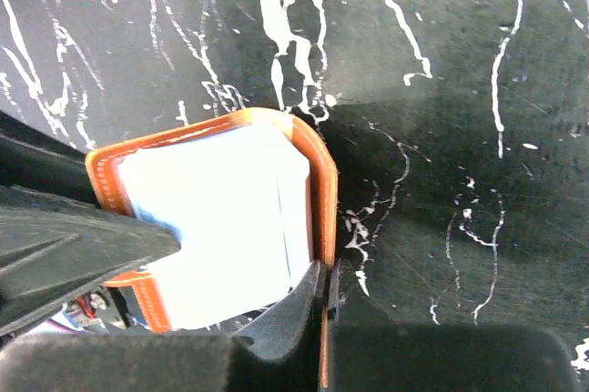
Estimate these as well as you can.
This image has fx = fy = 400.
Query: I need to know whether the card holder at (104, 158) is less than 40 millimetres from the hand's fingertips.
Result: No.
